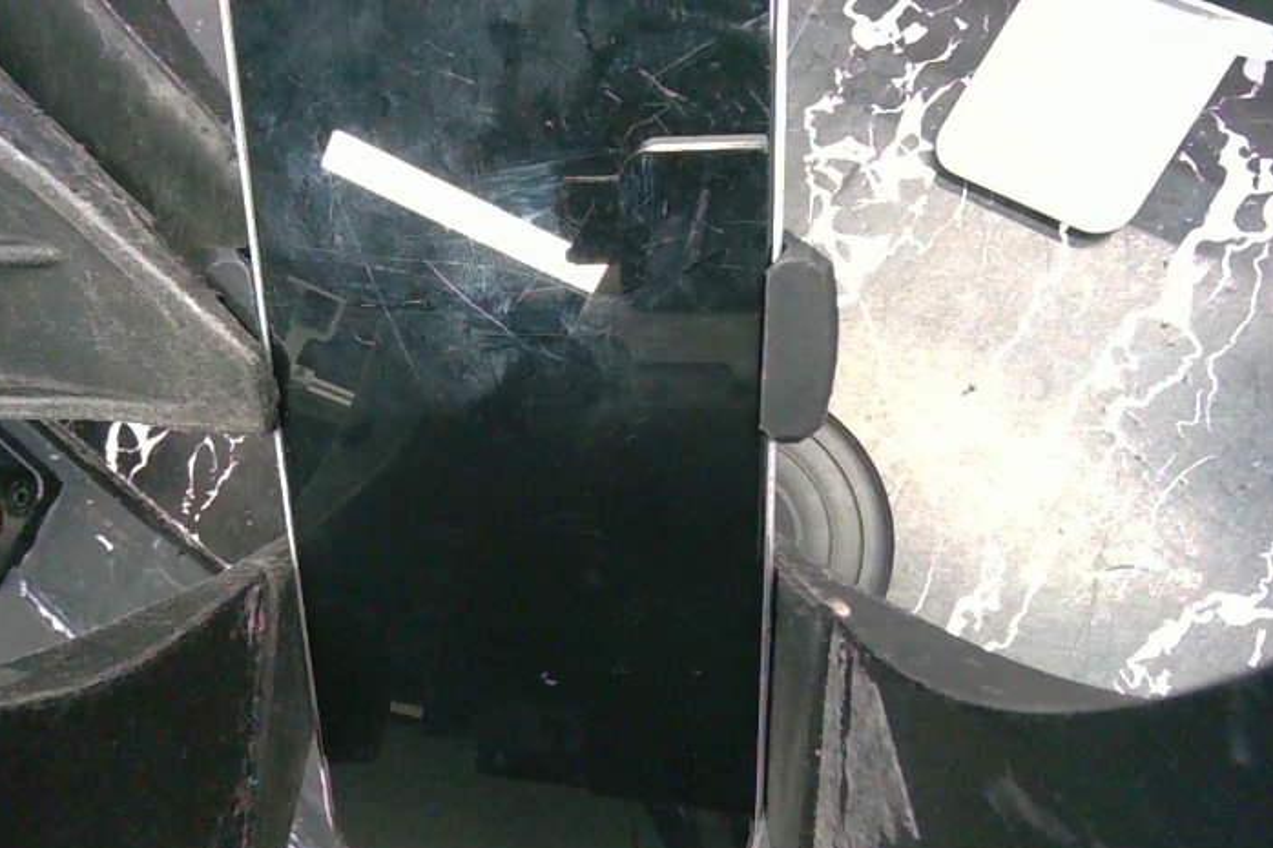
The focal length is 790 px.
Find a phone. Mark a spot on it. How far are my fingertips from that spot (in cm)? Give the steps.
Where the fingertips would meet: at (539, 539), depth ≈ 14.9 cm
Phone: at (507, 150), depth ≈ 9.9 cm
Ahead = object depth - fingertip depth = 9.9 - 14.9 = -5.0 cm
Right of the fingertips ≈ -0.1 cm
Down from the fingertips ≈ -5.5 cm
Distance = √(ahead² + right² + down²) = √((-5.0)² + (-0.1)² + (-5.5)²) = 7.4 cm
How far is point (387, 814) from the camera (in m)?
0.126
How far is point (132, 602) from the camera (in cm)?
35.9
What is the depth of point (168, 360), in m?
0.109
